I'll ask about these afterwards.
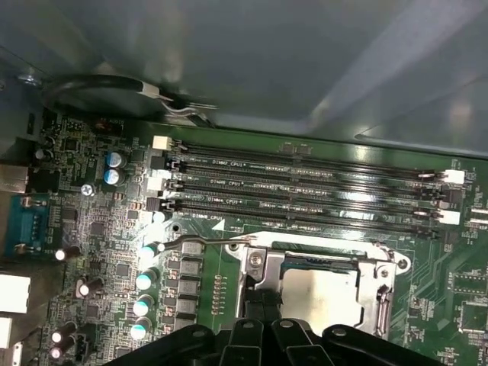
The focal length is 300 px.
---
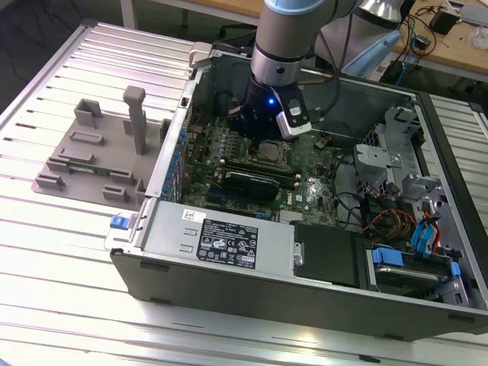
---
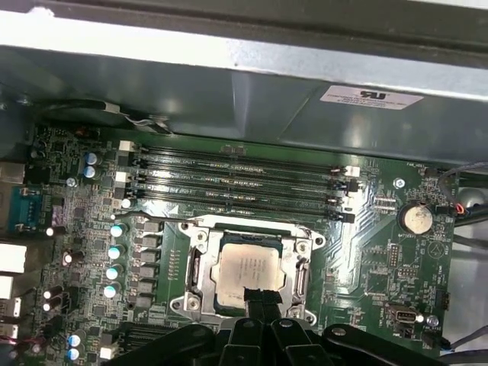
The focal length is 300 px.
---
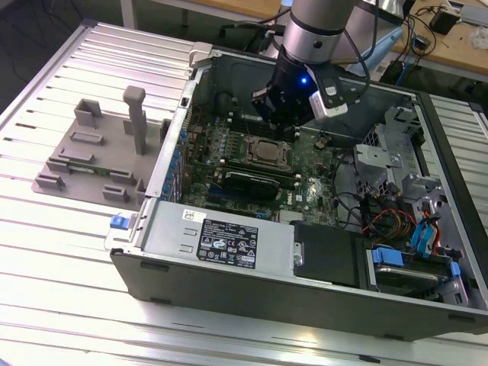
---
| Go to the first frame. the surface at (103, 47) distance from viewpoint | 92 millimeters |
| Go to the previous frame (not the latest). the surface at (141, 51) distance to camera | 63 millimeters |
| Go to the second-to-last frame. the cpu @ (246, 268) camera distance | 207 millimeters |
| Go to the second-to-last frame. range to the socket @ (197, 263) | 210 millimeters |
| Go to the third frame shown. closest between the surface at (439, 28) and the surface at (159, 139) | the surface at (439, 28) |
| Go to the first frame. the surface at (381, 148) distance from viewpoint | 168 millimeters |
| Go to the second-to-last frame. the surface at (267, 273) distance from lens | 207 millimeters |
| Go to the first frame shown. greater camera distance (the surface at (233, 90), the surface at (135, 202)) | the surface at (135, 202) |
